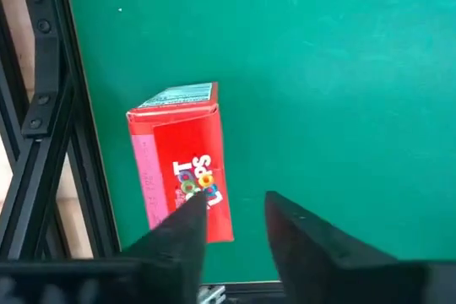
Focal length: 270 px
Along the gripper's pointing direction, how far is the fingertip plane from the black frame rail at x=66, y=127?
Approx. 8.8 centimeters.
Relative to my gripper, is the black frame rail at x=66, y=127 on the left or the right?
Looks like left.
